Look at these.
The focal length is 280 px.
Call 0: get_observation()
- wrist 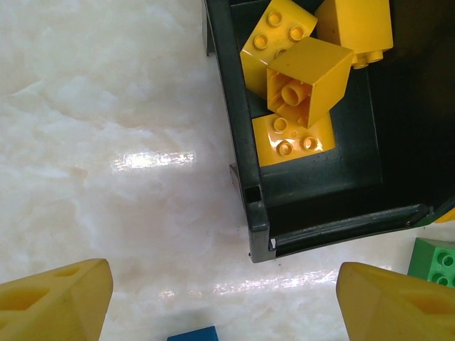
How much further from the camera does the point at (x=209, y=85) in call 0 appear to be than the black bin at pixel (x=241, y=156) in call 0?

7.2 cm.

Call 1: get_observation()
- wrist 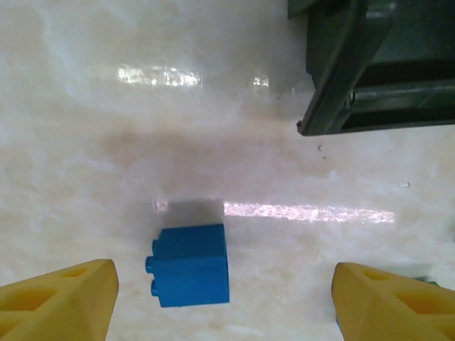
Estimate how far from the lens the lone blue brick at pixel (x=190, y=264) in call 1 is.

About 14.3 cm from the camera.

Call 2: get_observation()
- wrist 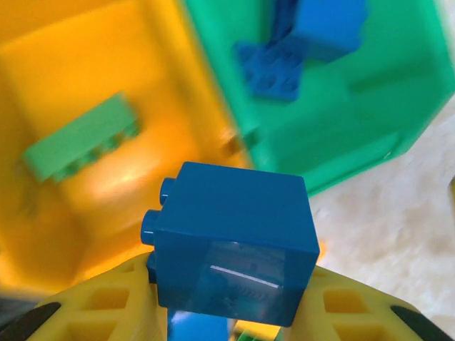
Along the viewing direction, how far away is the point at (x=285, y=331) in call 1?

The camera is 20.3 cm from the point at (x=285, y=331) in call 1.

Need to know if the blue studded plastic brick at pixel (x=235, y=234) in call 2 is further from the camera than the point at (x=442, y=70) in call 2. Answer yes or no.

No

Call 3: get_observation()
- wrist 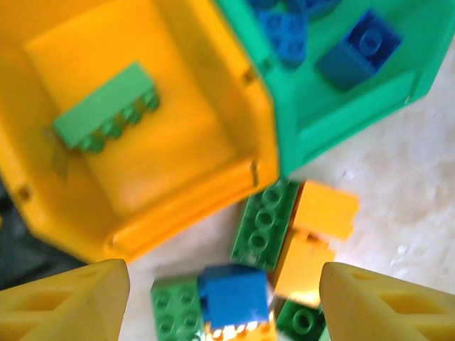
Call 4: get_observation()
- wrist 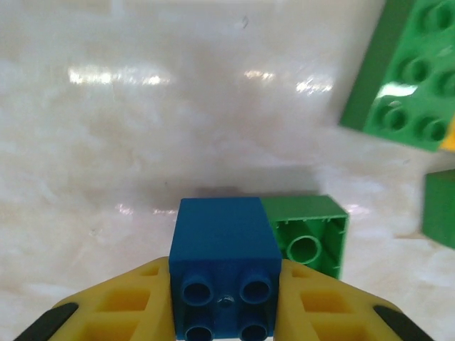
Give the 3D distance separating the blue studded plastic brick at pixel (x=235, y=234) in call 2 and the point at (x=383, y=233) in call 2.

Roughly 22.4 cm in a straight line.

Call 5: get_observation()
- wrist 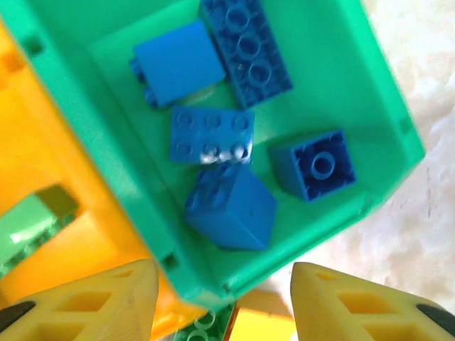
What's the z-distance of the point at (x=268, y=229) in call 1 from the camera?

Estimated at 17.3 cm.

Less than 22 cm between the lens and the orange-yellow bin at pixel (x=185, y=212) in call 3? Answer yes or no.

Yes

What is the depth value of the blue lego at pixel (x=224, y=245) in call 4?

About 8.3 cm.

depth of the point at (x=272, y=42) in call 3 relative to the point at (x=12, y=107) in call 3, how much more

Looks like 5.8 cm.

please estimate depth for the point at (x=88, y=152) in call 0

Approximately 19.7 cm.

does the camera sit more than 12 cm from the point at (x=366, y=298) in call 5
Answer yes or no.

No

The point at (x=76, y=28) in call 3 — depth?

Depth: 19.7 cm.

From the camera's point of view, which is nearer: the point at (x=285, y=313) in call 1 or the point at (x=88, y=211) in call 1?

The point at (x=88, y=211) in call 1, by the look of it.

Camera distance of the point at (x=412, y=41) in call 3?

17.6 cm or so.

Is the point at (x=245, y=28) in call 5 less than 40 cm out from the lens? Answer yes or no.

Yes

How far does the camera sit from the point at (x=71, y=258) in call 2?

Roughly 16.1 cm.

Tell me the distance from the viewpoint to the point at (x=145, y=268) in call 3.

It's about 20.1 cm away.

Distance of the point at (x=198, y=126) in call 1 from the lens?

15.0 cm.

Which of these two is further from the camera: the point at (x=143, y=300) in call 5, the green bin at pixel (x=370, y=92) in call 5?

It would be the green bin at pixel (x=370, y=92) in call 5.

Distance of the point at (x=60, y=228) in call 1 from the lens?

16.9 cm or so.

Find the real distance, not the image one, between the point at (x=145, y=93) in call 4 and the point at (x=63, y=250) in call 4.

It comes to 8.2 cm.

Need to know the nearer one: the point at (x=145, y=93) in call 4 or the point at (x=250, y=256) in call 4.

The closer one is the point at (x=250, y=256) in call 4.

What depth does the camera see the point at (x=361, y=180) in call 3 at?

22.1 cm, roughly.

